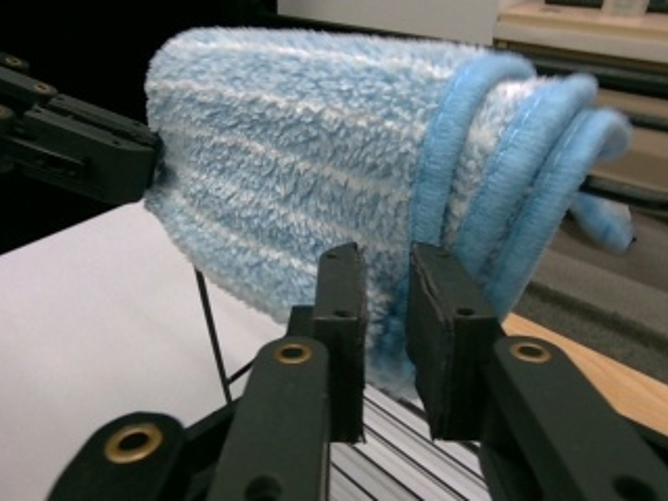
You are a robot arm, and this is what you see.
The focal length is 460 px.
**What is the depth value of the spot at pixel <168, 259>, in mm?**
About 523 millimetres.

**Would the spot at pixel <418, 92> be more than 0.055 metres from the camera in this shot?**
Yes

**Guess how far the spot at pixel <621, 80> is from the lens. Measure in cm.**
Roughly 81.9 centimetres.

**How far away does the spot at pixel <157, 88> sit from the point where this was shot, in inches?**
The depth is 6.9 inches.

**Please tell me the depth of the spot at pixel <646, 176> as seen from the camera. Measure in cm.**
115.8 centimetres, roughly.

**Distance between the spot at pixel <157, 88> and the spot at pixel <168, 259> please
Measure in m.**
About 0.377 metres, straight-line.

